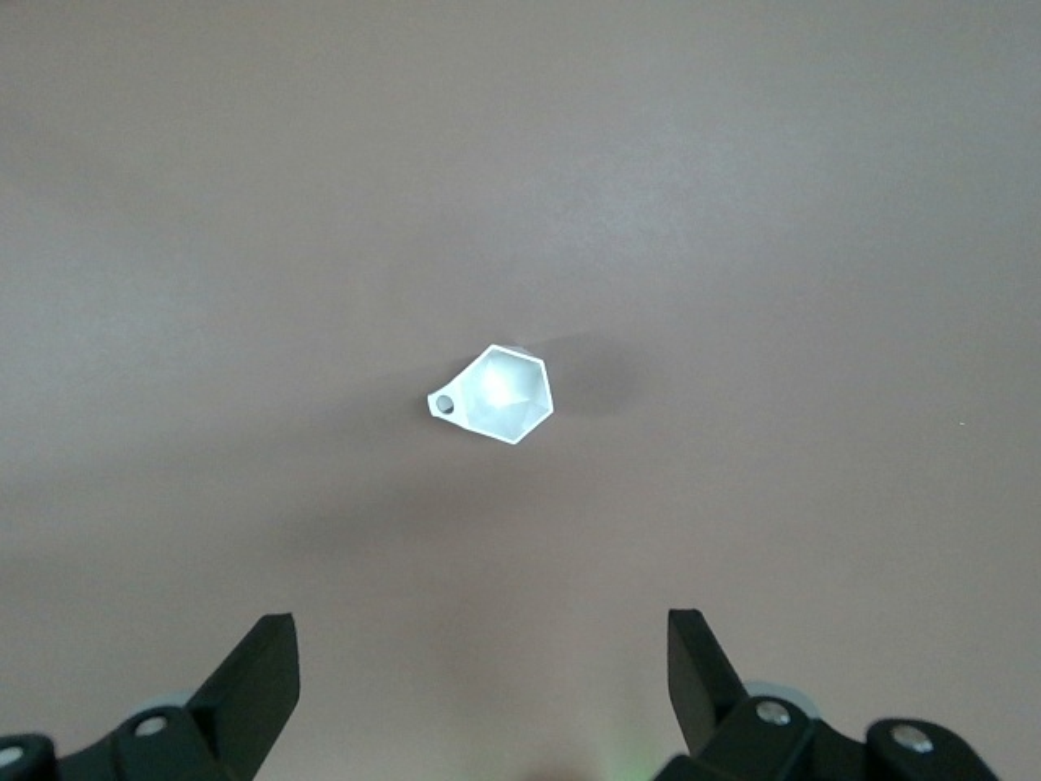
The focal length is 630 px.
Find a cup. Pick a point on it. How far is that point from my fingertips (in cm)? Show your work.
Where the fingertips would meet: pixel (483, 622), depth: about 16.4 cm
Cup: pixel (500, 397), depth: about 62.2 cm
Forward = object depth - fingertip depth = 62.2 - 16.4 = 45.8 cm
Right of the fingertips: about -1.3 cm
Down from the fingertips: about -5.5 cm
Total distance = sqrt(forward^2 + right^2 + down^2) = sqrt(45.8^2 + (-1.3)^2 + (-5.5)^2) = 46.1 cm
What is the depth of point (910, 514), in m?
0.63
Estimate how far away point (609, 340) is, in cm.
61.6
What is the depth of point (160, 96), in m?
0.59
